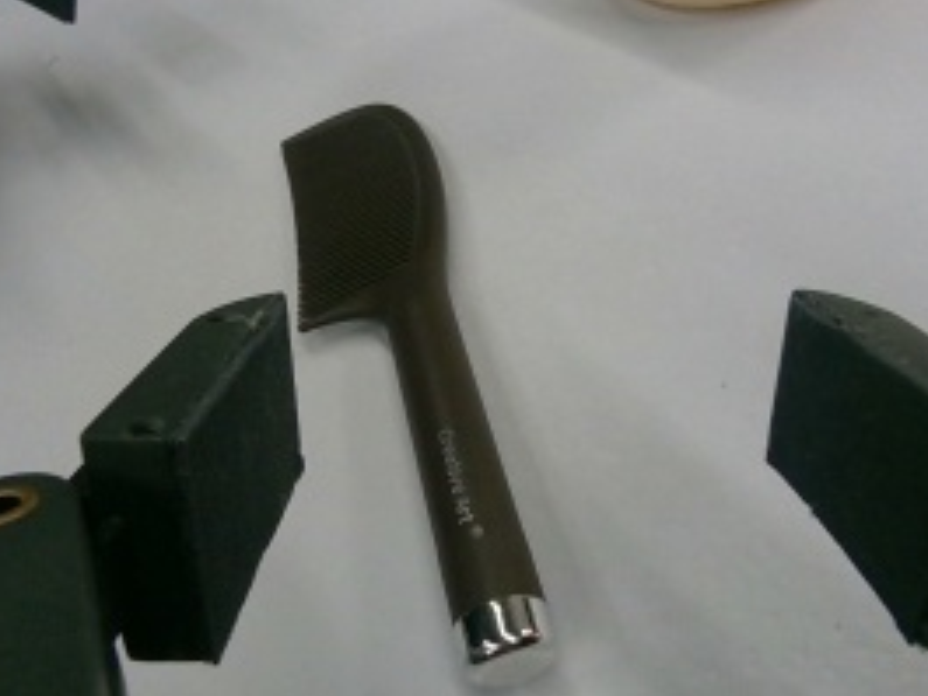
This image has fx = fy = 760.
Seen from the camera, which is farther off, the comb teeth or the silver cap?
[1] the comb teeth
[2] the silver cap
[1] the comb teeth
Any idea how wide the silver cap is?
1.5 centimeters
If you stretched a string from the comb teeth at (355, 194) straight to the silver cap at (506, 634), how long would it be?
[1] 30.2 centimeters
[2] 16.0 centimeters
[2] 16.0 centimeters
